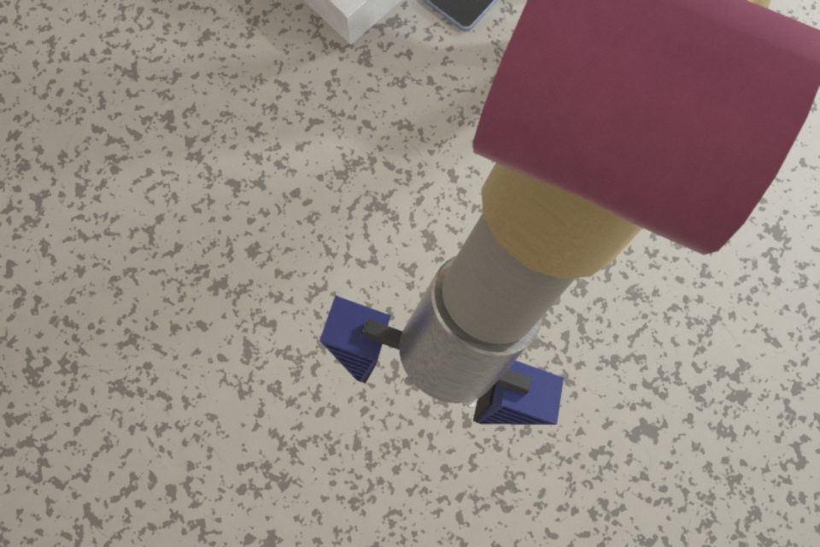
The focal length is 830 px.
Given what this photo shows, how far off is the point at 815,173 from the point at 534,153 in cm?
77.3

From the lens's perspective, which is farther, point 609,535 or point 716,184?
point 609,535

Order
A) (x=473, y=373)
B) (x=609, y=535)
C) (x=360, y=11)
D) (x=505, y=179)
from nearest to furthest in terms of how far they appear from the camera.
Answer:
(x=505, y=179), (x=473, y=373), (x=609, y=535), (x=360, y=11)

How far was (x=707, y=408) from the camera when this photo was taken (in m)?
0.85

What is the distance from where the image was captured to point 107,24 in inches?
37.55

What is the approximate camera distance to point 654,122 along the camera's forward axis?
23.7cm

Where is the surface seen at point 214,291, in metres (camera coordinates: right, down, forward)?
(-0.207, 0.019, 0.879)

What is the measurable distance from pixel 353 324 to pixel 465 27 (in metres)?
0.60

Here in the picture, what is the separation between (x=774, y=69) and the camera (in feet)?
0.77

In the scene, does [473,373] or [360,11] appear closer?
[473,373]

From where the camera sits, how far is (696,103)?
234 mm

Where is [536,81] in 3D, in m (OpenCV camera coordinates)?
(0.037, -0.056, 0.242)

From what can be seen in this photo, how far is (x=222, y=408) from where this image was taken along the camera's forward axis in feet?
2.79

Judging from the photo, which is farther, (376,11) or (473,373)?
(376,11)

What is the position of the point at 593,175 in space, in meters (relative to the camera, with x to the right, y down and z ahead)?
(0.056, -0.030, 0.256)

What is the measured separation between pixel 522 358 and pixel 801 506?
311 mm

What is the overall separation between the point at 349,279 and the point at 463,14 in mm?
335

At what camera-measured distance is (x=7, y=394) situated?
85.2 centimetres

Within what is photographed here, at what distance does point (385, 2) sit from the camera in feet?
3.07

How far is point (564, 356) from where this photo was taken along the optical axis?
2.833 ft

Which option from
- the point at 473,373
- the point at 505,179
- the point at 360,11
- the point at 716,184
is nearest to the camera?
the point at 716,184

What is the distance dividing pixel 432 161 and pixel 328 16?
0.671 ft

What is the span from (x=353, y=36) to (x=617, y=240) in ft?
2.30
